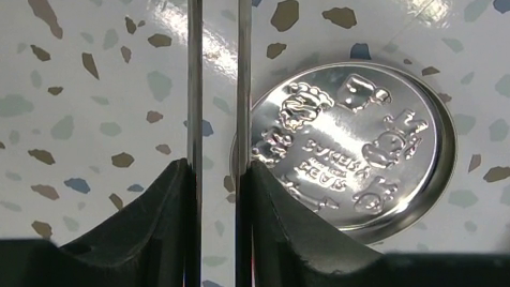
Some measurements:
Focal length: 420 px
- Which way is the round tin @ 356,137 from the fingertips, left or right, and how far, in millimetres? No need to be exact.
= 86 to the right
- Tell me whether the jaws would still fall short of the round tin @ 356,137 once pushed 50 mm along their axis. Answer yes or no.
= yes
